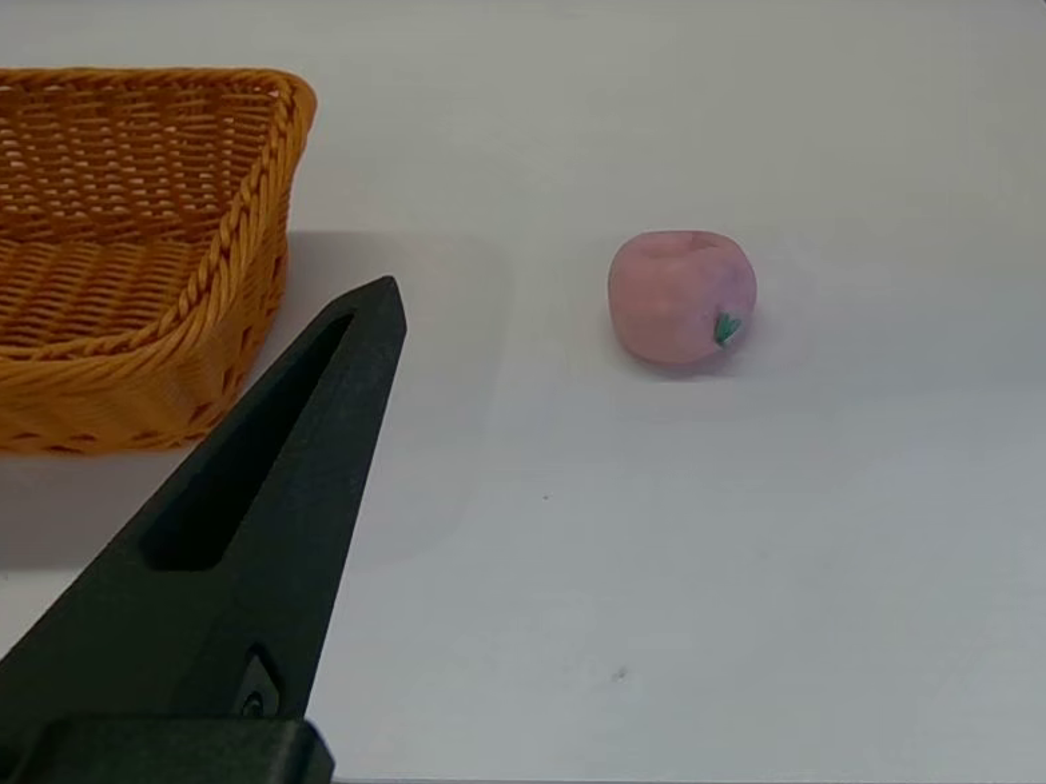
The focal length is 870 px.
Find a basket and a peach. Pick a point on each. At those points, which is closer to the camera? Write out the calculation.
Basket: at (35, 251), depth: about 45.2 cm
Peach: at (680, 295), depth: about 36.0 cm
Depths: 36.0 < 45.2
Closer: peach
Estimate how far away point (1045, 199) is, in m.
0.47
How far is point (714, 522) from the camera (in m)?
0.33
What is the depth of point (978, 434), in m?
0.36
